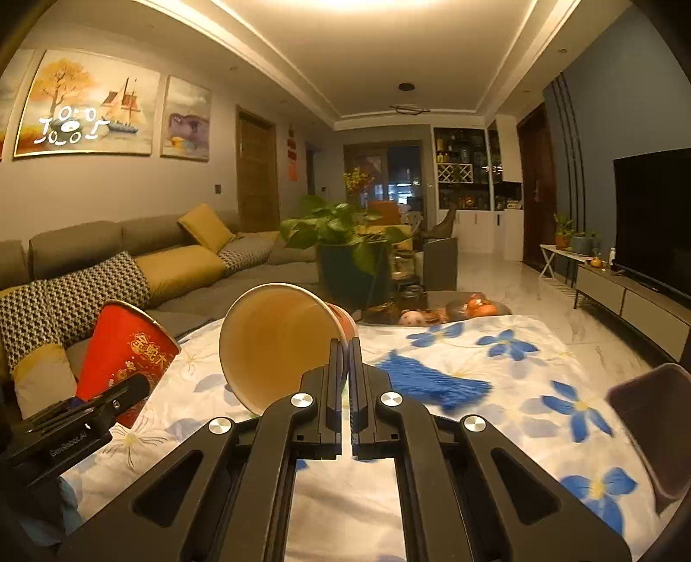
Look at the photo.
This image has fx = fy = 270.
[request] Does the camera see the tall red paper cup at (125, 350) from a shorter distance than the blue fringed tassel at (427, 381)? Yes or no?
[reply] yes
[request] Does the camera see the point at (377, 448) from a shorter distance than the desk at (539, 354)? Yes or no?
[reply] yes
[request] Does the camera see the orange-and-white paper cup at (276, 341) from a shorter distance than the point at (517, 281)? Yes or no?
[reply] yes
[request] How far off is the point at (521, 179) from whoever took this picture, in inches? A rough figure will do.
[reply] Roughly 133 inches from the viewpoint.
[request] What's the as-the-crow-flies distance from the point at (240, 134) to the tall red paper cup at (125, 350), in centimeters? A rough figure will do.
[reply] 310 centimeters or so.
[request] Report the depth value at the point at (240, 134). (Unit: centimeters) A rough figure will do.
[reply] 250 centimeters or so.
